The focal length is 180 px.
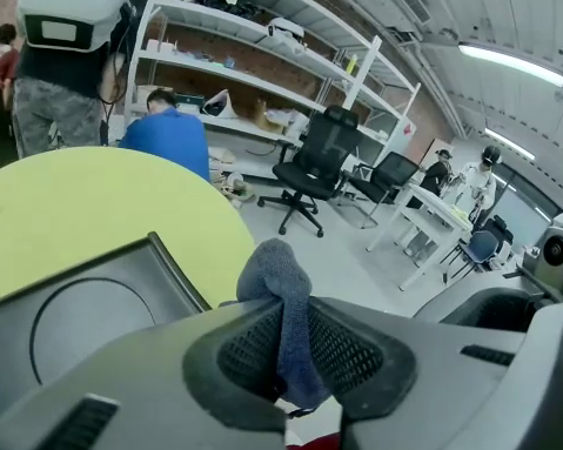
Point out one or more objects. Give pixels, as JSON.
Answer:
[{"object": "grey-blue cloth", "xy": [288, 301]}]

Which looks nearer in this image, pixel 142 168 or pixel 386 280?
pixel 142 168

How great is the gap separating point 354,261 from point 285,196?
3.377 ft

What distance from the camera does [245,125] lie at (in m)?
1.567

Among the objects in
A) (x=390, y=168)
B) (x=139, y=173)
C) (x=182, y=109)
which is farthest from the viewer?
(x=390, y=168)

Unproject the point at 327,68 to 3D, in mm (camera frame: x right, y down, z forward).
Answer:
(442, -1603, 1413)

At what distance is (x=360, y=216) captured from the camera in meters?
2.450

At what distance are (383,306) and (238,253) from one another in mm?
1554

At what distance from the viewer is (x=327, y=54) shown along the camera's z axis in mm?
1748

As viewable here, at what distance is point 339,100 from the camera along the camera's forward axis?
7.342ft

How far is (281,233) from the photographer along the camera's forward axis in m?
1.557

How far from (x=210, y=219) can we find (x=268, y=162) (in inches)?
80.73

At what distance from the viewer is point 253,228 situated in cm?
151.7

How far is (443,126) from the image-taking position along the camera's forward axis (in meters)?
3.428

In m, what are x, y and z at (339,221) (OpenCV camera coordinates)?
(0.706, -0.039, 2.124)

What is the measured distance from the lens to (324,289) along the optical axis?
1.282 meters

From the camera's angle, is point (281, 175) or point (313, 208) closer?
point (281, 175)

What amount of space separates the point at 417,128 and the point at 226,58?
13.953 feet
